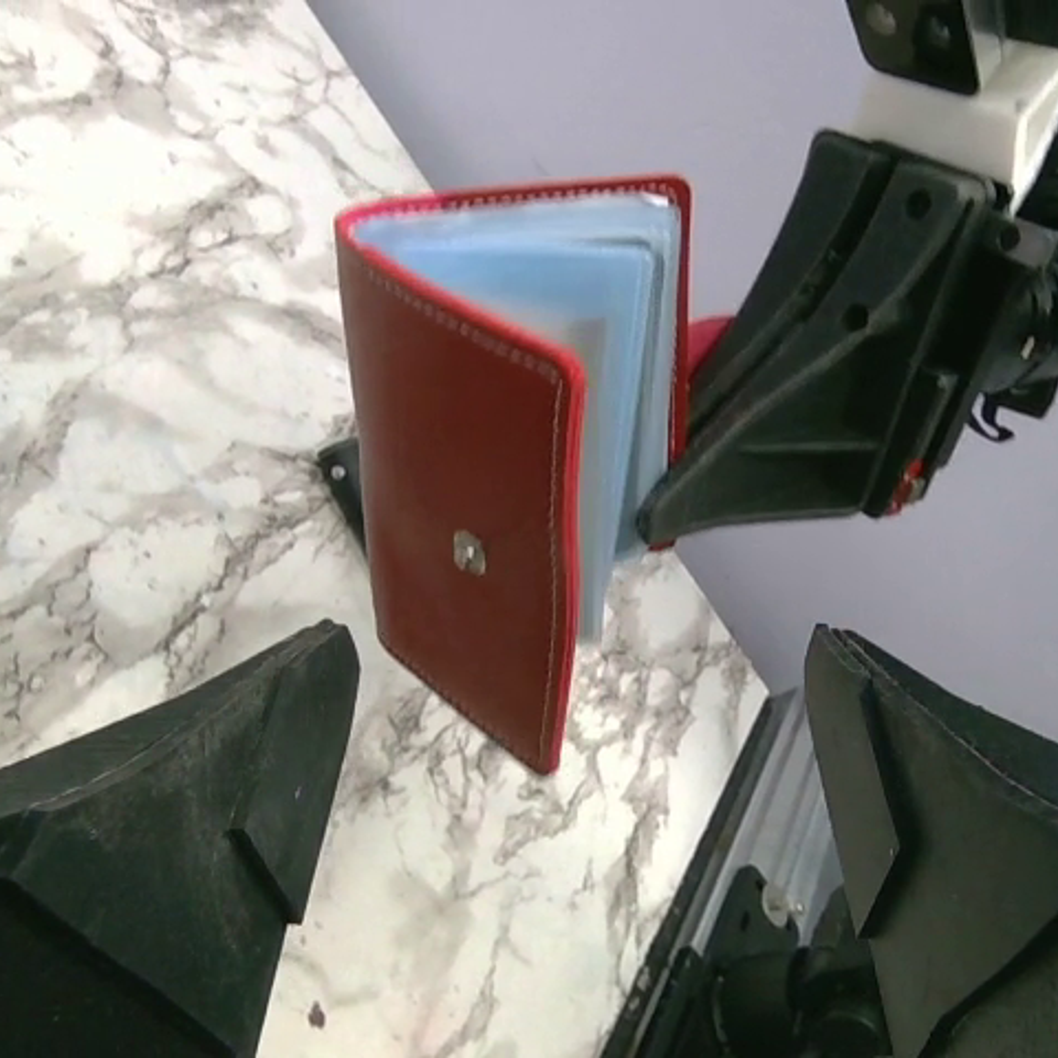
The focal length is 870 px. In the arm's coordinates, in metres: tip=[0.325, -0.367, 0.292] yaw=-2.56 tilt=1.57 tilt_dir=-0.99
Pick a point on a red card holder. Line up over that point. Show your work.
Red card holder: at (470, 406)
Going straight down, the gripper lands at: (25, 948)
Error right in the image ≈ -0.033 m (measured in the arm's xy plane; from this camera angle, the point appears right of the landing spot)
Error up in the image ≈ 0.032 m
Image right, in the arm's axes = (cos(yaw), sin(yaw)) = (cos(-2.56), sin(-2.56)) = (-0.836, -0.549)
Image up, in the arm's axes = (-sin(yaw), cos(yaw)) = (0.549, -0.836)
Move = error right · image right + error up · image up = -0.033 · (-0.836, -0.549) + 0.032 · (0.549, -0.836) = (0.045, -0.009) m
New position = tip + move = (0.325, -0.367) + (0.045, -0.009) = (0.370, -0.376) m
Length of the move = √(0.045² + (-0.009)²) = 0.046 m
Lined up before moving (within 0.02 m)? 0.046 ≥ 0.02, so no
